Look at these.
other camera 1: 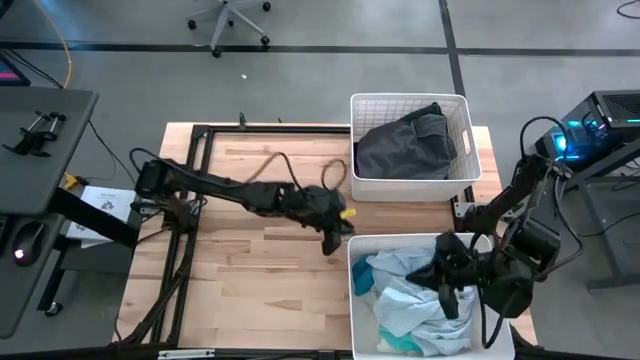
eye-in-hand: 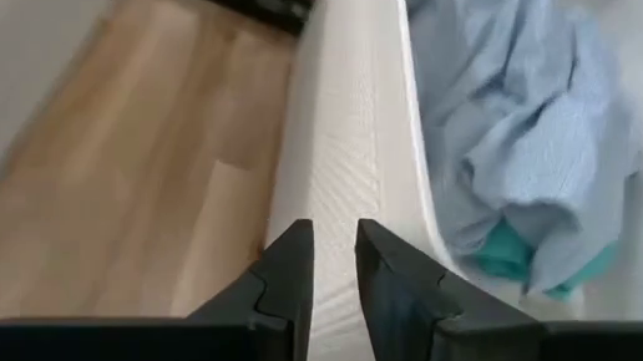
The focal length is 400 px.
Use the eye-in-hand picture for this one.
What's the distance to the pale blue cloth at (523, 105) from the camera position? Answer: roughly 28.7 cm
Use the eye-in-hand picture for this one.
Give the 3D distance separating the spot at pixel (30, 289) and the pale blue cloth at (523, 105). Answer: roughly 34.6 cm
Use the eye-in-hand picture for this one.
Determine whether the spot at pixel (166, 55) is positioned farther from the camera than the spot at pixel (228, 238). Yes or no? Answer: yes
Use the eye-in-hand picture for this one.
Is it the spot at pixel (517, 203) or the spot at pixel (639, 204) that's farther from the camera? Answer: the spot at pixel (639, 204)
